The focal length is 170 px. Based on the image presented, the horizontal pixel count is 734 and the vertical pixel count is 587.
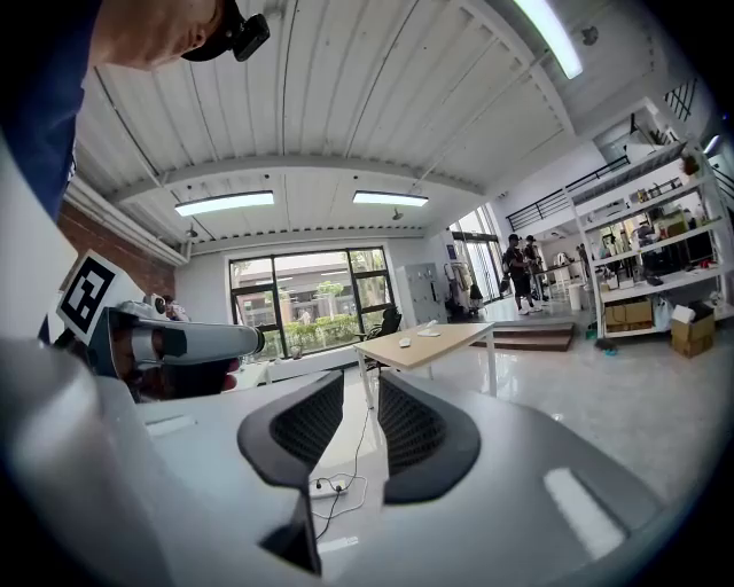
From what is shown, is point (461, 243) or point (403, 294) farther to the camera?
point (461, 243)

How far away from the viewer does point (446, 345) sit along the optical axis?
1.031 metres

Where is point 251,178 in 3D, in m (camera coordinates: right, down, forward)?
(-1.287, -1.237, 1.563)

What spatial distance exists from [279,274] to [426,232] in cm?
356.4

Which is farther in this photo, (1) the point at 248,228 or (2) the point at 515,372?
(1) the point at 248,228

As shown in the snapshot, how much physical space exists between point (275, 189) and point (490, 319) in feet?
14.124

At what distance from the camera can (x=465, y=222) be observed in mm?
4631

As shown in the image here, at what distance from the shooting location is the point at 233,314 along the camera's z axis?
2.725 m

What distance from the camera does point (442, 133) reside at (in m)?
1.436

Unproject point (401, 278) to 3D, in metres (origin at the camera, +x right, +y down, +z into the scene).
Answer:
(0.759, -0.185, 3.494)

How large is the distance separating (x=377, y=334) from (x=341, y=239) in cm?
199.8

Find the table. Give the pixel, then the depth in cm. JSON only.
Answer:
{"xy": [436, 345], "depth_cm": 109.0}

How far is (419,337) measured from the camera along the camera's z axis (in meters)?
1.448

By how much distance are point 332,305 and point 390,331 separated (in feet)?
4.948

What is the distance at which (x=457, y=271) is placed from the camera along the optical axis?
3.926 meters

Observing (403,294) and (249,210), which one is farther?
(403,294)

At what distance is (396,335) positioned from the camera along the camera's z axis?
1.809 m

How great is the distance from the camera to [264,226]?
103.63 inches
